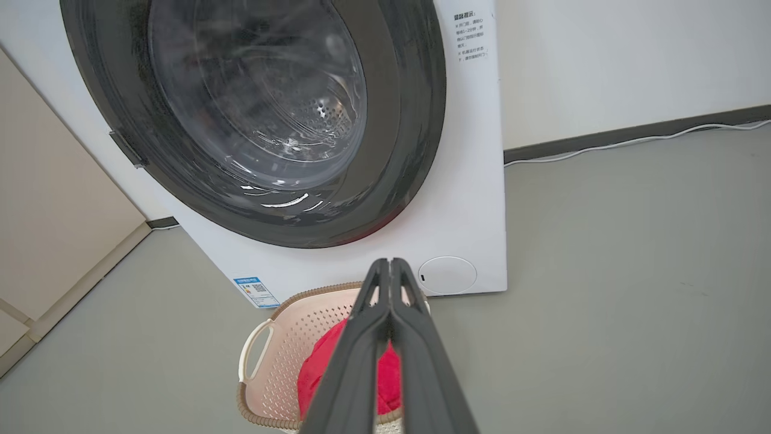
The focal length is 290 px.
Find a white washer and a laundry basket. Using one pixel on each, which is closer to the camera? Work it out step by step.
White washer: at (333, 194), depth: about 45.0 cm
Laundry basket: at (309, 314), depth: about 56.7 cm
Comparison: 45.0 < 56.7
Closer: white washer
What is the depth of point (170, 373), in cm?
69.9
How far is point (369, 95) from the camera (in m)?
0.354
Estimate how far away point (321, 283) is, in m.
0.642
